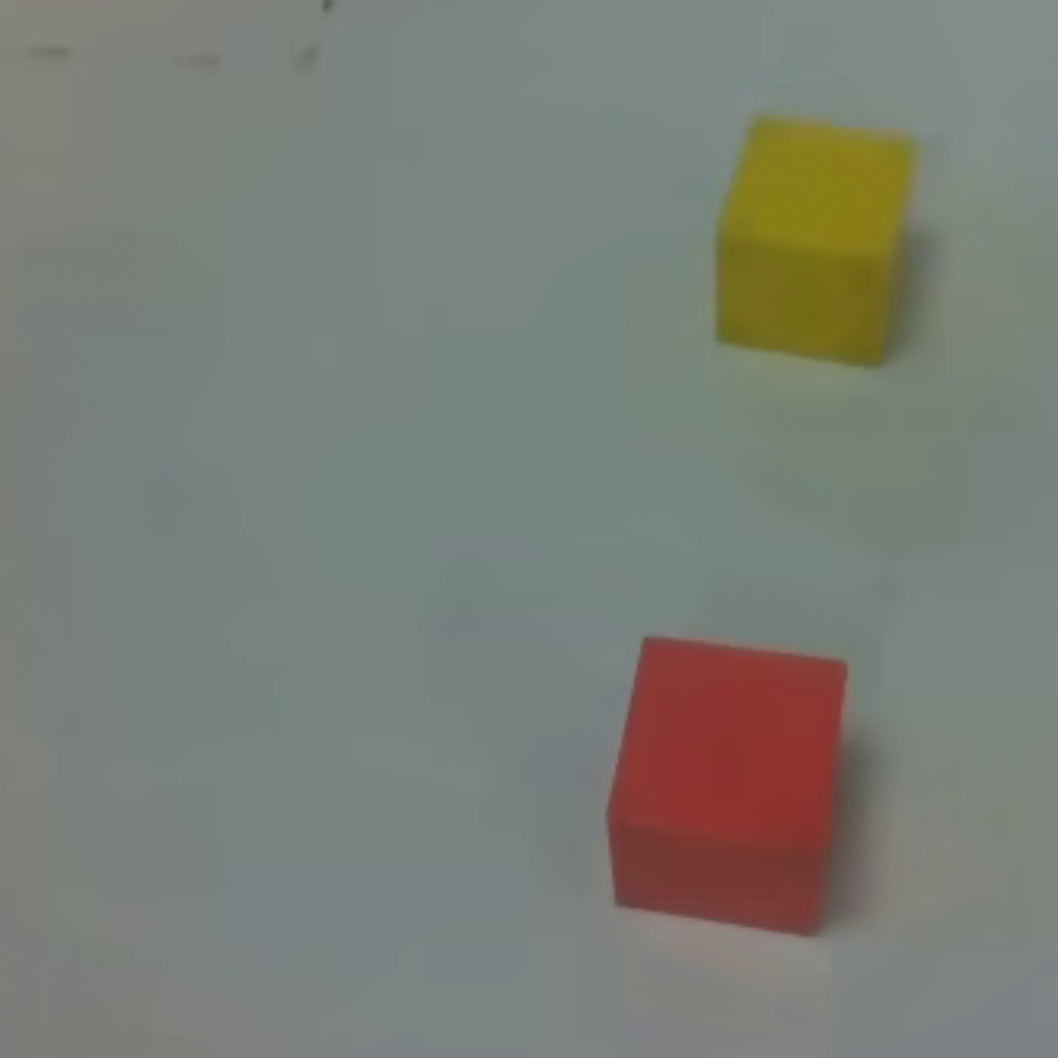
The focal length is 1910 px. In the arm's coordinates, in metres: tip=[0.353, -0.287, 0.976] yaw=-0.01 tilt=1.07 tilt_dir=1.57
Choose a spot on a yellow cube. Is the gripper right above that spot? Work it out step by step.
Yellow cube: pixel (817, 240)
Going straight down, the gripper lands: below the picture
Error right in the picture ~ 0.037 m
Error up in the picture ~ 0.269 m
Picture right, in the arm's axes = (cos(yaw), sin(yaw)) = (cos(-0.01), sin(-0.01)) = (1.000, -0.010)
Picture up, in the arm's axes = (-sin(yaw), cos(yaw)) = (0.010, 1.000)
Move = error right * picture right + error up * picture up = 0.037 * (1.000, -0.010) + 0.269 * (0.010, 1.000) = (0.040, 0.269) m
Target = tip + move = (0.353, -0.287) + (0.040, 0.269) = (0.393, -0.018) m
Length of the move = sqrt(0.040**2 + 0.269**2) = 0.272 m
Lined up (within 0.02 m)? 0.272 >= 0.02, so no
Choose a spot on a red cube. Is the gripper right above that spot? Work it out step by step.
Red cube: pixel (724, 782)
Going straight down, the gripper lands: below the picture
Error right in the picture ~ 0.011 m
Error up in the picture ~ 0.130 m
Picture right, in the arm's axes = (cos(yaw), sin(yaw)) = (cos(-0.01), sin(-0.01)) = (1.000, -0.010)
Picture up, in the arm's axes = (-sin(yaw), cos(yaw)) = (0.010, 1.000)
Move = error right * picture right + error up * picture up = 0.011 * (1.000, -0.010) + 0.130 * (0.010, 1.000) = (0.012, 0.130) m
Target = tip + move = (0.353, -0.287) + (0.012, 0.130) = (0.365, -0.157) m
Length of the move = sqrt(0.012**2 + 0.130**2) = 0.131 m
Lined up (within 0.02 m)? 0.131 >= 0.02, so no
